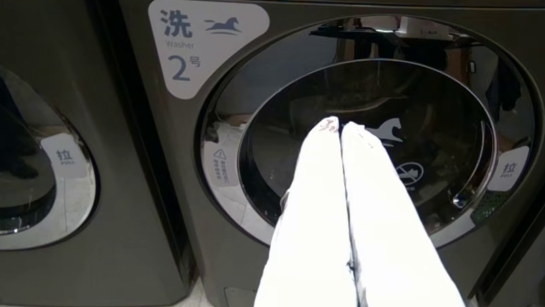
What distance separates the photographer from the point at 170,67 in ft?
2.017

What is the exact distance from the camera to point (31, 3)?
1.883 ft

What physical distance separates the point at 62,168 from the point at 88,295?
462 millimetres

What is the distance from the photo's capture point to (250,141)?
2.349 ft

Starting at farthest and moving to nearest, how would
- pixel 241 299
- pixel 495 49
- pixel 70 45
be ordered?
pixel 241 299 → pixel 70 45 → pixel 495 49

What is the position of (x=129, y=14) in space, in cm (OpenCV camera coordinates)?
(-17.8, -17.4, 57.7)

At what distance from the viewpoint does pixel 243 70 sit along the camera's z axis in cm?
61.2

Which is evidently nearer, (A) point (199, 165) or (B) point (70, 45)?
(B) point (70, 45)

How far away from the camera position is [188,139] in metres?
0.715

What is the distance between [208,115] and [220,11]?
0.573 feet

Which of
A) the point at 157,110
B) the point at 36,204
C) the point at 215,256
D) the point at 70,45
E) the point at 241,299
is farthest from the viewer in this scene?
the point at 241,299

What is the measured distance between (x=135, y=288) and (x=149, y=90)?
601 mm

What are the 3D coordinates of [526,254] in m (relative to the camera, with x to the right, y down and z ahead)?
(0.521, 0.207, 0.877)

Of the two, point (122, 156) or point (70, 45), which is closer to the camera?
point (70, 45)

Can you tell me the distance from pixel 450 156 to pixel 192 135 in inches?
16.21

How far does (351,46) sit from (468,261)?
582mm

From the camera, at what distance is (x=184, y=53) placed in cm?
59.6

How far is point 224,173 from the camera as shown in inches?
29.80

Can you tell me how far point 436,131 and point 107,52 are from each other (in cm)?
50.0

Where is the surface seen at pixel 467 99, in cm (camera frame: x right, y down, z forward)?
(27.9, -7.8, 62.5)

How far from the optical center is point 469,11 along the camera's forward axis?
517mm

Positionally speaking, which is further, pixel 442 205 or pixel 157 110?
pixel 442 205

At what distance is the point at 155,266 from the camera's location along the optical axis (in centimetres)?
101.9
